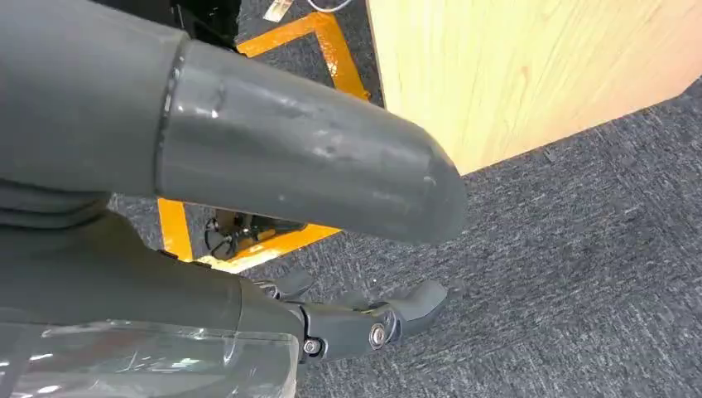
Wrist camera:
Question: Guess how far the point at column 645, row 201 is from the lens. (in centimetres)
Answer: 64.8

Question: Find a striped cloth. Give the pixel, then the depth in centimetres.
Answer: Striped cloth not visible

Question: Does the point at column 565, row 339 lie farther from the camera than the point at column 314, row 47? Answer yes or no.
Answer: No

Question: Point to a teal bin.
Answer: Not in view

